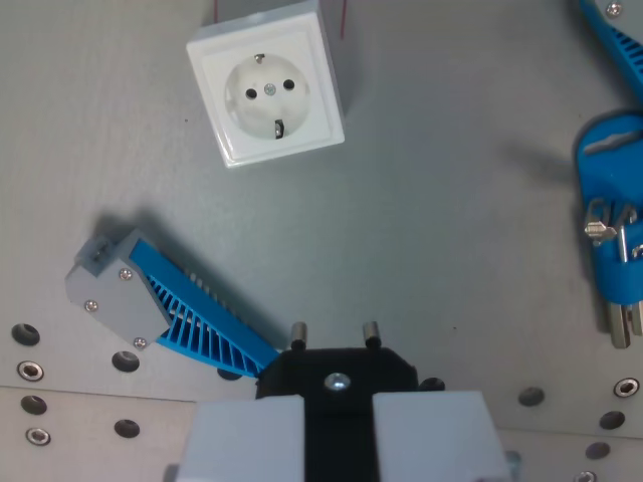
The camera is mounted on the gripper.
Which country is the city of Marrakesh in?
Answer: Marrakesh is in Morocco.
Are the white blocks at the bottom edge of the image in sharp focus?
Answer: No, they look blurry compared with the work surface behind them.
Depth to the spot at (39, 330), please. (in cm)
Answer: 40.4
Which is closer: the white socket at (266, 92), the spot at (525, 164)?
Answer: white socket at (266, 92)
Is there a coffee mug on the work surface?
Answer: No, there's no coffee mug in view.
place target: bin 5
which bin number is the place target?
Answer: Bin 5
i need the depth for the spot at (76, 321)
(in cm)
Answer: 40.1
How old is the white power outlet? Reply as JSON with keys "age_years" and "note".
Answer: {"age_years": null, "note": "can't tell the age from a photo"}
